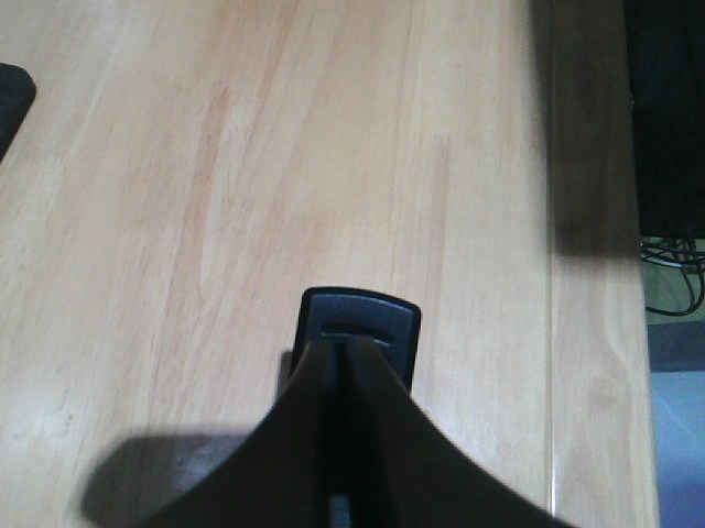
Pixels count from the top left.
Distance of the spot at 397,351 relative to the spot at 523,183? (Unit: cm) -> approximately 15.0 cm
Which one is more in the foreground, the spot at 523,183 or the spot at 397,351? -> the spot at 397,351
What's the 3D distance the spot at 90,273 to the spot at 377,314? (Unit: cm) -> approximately 15.2 cm
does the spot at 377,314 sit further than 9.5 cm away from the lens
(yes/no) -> yes
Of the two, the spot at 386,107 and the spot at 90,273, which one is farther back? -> the spot at 386,107
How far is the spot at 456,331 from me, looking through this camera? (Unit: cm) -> approximately 22.9 cm
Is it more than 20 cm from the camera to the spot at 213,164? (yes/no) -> yes
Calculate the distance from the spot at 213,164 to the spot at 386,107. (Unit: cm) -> approximately 9.1 cm
